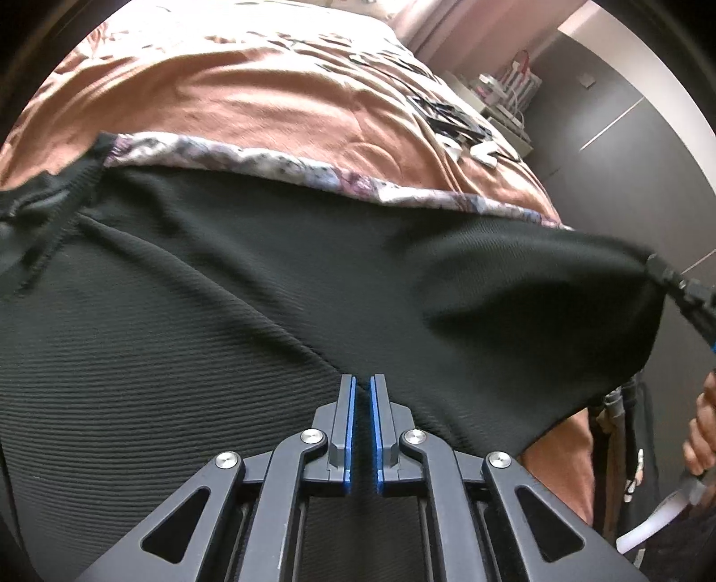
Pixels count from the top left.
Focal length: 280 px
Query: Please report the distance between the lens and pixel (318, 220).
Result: The depth is 16.5 cm.
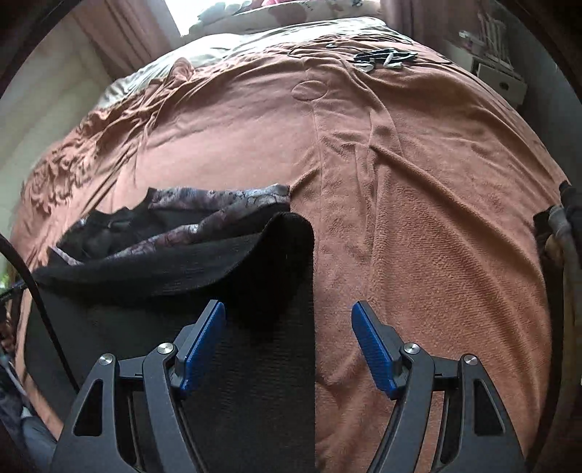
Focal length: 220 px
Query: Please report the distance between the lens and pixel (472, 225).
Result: The depth is 14.3 cm.
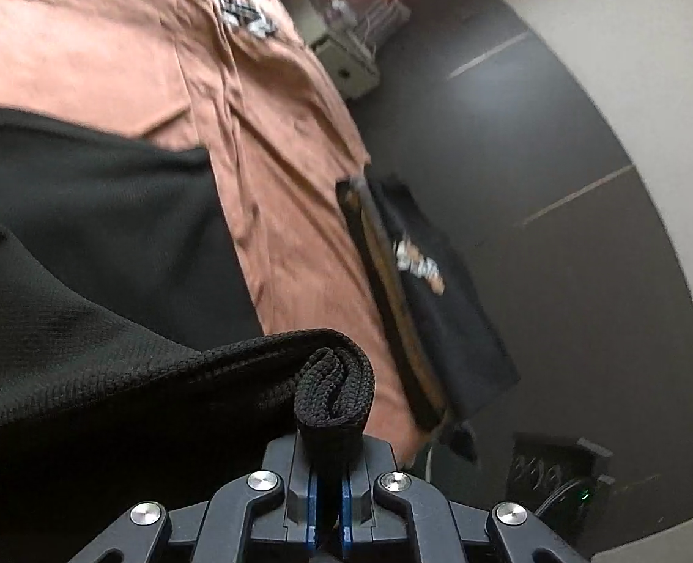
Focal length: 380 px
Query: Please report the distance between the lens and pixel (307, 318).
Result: The depth is 36.5 cm.
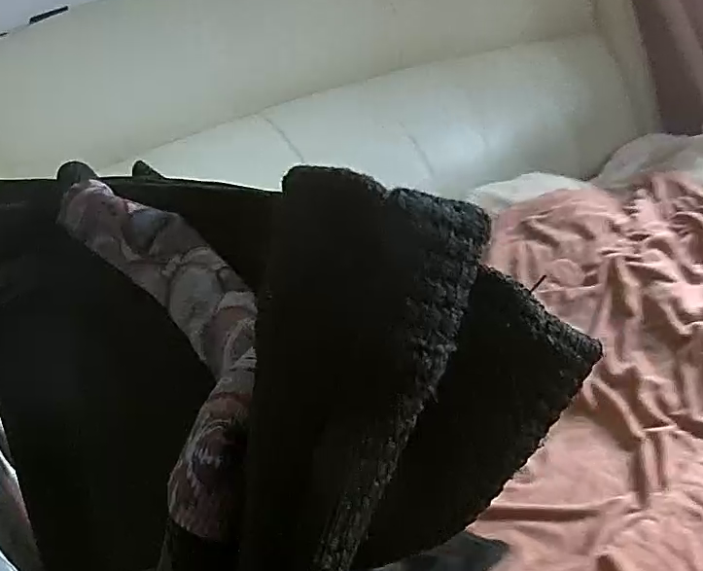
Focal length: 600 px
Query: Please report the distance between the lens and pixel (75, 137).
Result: The depth is 88.2 cm.
